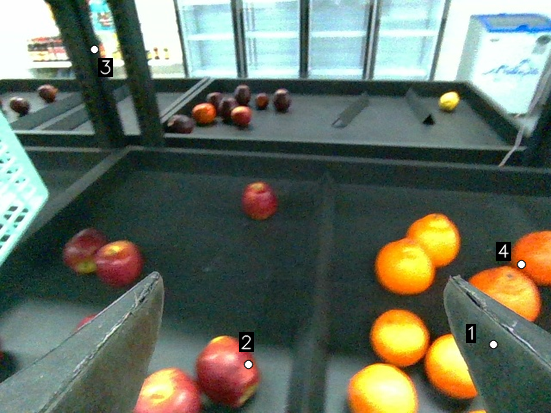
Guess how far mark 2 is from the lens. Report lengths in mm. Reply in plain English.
I'd estimate 446 mm.

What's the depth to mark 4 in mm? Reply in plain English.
599 mm, roughly.

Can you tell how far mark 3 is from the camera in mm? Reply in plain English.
893 mm, roughly.

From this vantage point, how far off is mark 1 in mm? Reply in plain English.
It's 80 mm away.

